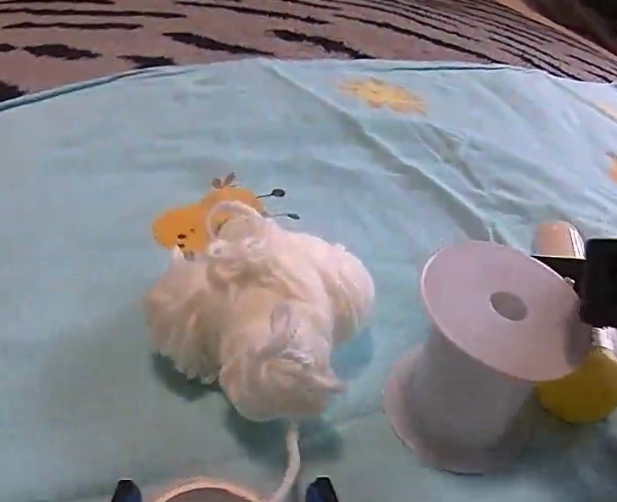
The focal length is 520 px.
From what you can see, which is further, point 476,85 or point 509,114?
point 476,85

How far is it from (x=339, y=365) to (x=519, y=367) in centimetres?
5.9

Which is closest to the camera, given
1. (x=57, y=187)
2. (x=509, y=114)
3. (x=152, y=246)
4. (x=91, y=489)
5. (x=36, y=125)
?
(x=91, y=489)

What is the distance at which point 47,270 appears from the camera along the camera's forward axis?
171 millimetres

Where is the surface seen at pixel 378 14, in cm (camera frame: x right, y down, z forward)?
(9.1, -28.6, 58.2)

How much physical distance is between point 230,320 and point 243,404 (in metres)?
0.021

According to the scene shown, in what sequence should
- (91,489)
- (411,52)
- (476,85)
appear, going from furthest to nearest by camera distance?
(411,52), (476,85), (91,489)

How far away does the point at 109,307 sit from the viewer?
15.9cm

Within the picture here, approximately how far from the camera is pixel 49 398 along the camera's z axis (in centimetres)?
12.8

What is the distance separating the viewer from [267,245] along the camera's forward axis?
5.35 inches

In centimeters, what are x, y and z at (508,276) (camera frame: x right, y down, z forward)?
(5.2, 0.5, 12.9)

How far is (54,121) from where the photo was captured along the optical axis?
0.899 feet

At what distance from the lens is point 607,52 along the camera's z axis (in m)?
0.938

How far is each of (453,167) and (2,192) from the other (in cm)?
21.8

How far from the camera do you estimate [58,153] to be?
0.792 feet

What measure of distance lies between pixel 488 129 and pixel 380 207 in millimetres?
141

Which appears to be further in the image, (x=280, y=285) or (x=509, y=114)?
(x=509, y=114)

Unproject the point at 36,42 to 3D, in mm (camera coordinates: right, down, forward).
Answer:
(-255, -222, 443)

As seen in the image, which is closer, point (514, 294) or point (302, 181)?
point (514, 294)

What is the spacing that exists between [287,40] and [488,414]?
38.7 cm

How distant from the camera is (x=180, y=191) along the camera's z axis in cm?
21.8

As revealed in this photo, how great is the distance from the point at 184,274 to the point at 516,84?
0.396 meters

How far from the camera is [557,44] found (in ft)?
2.489
